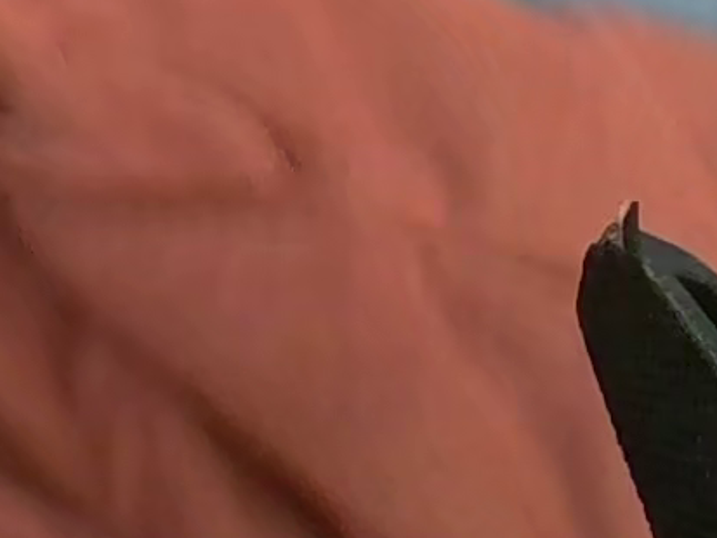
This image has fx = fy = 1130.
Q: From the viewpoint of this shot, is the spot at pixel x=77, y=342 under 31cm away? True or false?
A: true
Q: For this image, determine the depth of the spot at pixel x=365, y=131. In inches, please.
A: Its depth is about 7.8in.
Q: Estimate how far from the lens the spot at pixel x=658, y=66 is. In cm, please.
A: Looks like 22.3cm.
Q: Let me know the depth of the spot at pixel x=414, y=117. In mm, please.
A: Depth: 203mm.
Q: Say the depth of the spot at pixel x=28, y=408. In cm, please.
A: Looks like 17.2cm.
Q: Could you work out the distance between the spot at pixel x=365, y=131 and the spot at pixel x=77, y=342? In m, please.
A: Around 0.061m, point to point.
